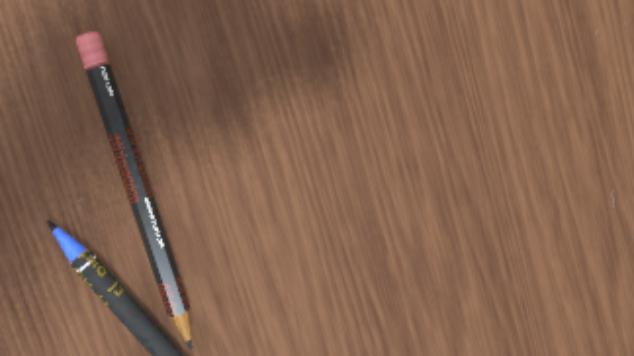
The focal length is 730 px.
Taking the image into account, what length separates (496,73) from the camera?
1.026ft

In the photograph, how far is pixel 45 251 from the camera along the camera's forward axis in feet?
0.881

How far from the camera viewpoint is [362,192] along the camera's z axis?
301 mm

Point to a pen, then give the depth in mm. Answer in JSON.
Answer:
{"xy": [126, 310], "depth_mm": 269}

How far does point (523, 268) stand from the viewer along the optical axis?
321 millimetres

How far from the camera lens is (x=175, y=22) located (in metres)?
0.277

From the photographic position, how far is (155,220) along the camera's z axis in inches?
10.66

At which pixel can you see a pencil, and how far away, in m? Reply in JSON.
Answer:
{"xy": [135, 180], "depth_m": 0.268}

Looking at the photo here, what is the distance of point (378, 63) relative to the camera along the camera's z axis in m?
0.299
